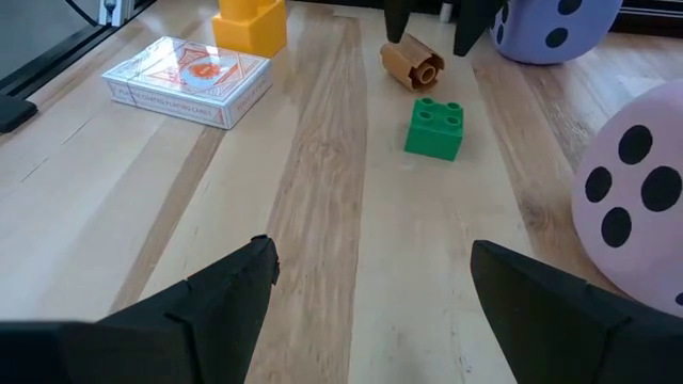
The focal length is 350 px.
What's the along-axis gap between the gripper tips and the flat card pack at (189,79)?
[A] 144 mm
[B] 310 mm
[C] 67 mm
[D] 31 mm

A

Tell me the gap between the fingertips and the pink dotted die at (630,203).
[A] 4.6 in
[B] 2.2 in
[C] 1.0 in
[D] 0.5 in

A

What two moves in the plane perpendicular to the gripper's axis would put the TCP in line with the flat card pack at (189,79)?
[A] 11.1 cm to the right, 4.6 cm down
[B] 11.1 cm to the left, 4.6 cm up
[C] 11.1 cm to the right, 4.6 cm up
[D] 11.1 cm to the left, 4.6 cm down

B

